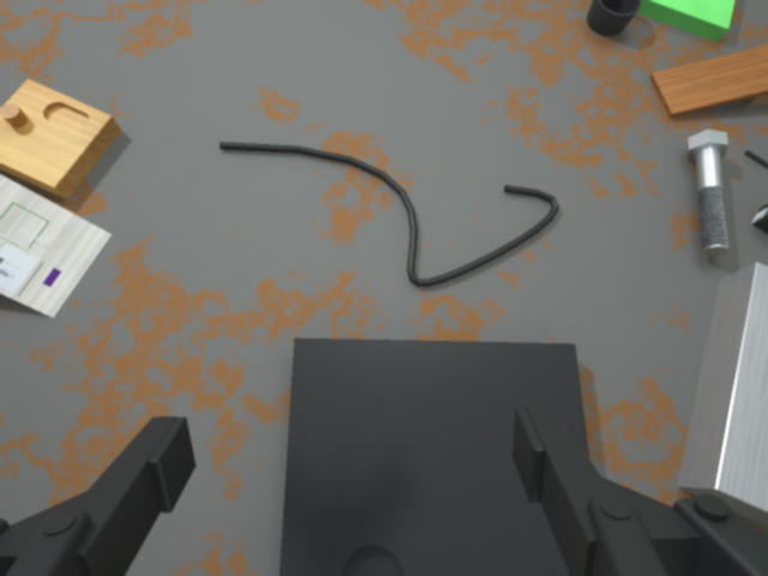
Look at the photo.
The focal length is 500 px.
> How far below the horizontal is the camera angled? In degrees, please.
70°
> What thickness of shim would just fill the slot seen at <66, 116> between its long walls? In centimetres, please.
1.7 cm
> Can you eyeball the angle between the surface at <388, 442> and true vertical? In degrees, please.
90°
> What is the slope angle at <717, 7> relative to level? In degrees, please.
0°
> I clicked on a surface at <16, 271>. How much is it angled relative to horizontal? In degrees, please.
23°
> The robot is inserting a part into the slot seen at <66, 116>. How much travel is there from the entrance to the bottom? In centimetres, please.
0.4 cm
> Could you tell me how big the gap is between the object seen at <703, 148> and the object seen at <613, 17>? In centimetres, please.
11.4 cm
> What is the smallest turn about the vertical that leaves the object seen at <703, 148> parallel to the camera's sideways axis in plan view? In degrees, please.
82°
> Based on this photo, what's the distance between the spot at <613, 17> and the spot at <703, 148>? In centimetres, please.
13.2 cm
